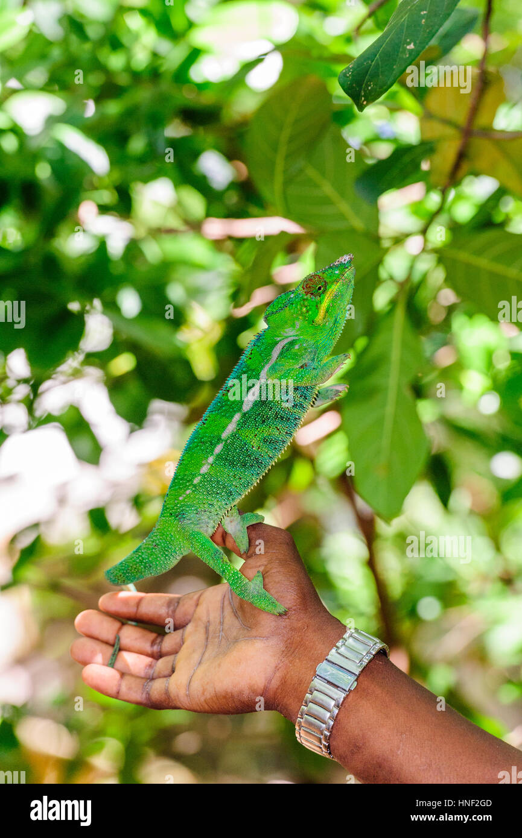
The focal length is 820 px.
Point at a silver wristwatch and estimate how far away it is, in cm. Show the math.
Pixel: (334, 687)
Opposite edges: (304, 744), (364, 632)
Size in the image = √((364 − 304)² + (744 − 632)²) = 127 px
Physical size ≈ 6.8 cm
Depth = focal length × physical size / size in the image = 820 × 6.8 / 127 = 43.9 cm
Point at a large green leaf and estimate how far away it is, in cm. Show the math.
Pixel: (386, 416)
Opposite edges: (382, 516), (399, 303)
Size in the image = √((399 − 382)² + (516 − 303)²) = 214 px
Physical size ≈ 12.1 cm
Depth = focal length × physical size / size in the image = 820 × 12.1 / 214 = 46.4 cm
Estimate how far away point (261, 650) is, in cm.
47.1
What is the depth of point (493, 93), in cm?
49.7
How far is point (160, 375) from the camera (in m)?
0.550
